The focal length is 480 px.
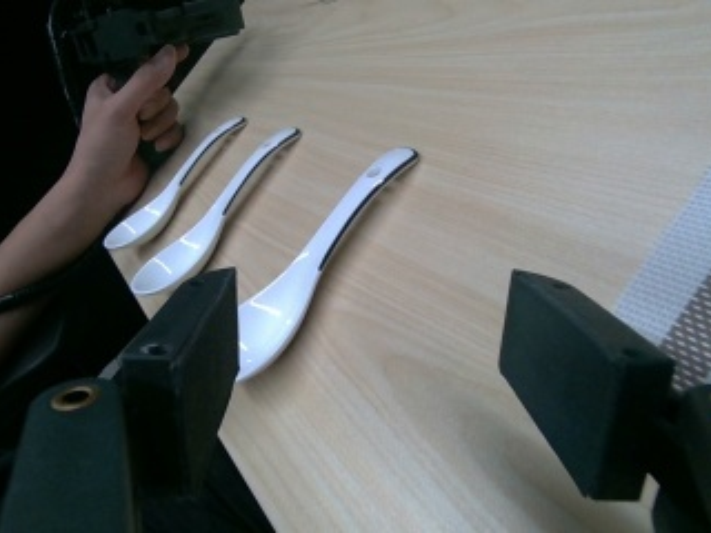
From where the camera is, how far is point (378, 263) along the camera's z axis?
196 mm

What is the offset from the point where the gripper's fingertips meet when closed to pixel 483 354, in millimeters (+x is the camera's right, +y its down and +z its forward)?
(38, 20, 38)

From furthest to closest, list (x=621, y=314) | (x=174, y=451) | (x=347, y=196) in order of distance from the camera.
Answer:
(x=347, y=196) > (x=621, y=314) > (x=174, y=451)

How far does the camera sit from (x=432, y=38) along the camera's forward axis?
257 millimetres

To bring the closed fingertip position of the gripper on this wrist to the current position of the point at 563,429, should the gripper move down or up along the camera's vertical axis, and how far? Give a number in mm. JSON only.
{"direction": "down", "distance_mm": 20}

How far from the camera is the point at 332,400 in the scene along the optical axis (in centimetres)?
17.5

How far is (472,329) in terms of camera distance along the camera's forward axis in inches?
6.20

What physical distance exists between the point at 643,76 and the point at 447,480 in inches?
5.77

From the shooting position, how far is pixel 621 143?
0.526ft

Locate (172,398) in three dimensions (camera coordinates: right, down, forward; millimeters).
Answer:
(-26, 19, 67)

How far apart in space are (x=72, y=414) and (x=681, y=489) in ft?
0.259

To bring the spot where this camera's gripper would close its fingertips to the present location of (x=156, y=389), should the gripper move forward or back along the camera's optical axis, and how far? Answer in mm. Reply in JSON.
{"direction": "back", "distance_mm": 46}

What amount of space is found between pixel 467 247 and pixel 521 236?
0.019m

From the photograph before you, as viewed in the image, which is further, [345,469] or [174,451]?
[345,469]

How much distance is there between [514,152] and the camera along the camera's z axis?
184 mm

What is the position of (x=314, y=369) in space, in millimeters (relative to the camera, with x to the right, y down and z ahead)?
(-16, 40, 187)

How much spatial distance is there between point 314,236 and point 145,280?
0.386ft

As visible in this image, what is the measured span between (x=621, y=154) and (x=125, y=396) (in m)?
0.158

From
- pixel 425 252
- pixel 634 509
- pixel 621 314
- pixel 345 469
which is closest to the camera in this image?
pixel 634 509

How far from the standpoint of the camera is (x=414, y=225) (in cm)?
19.6

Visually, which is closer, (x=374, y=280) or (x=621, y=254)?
(x=621, y=254)

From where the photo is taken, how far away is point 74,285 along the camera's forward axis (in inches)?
15.01

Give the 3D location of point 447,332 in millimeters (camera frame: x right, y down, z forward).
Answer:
(30, 22, 162)

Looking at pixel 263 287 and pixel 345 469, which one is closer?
pixel 345 469

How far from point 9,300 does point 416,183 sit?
32.6 centimetres

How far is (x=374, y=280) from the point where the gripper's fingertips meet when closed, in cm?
8.1

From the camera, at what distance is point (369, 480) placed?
5.93 inches
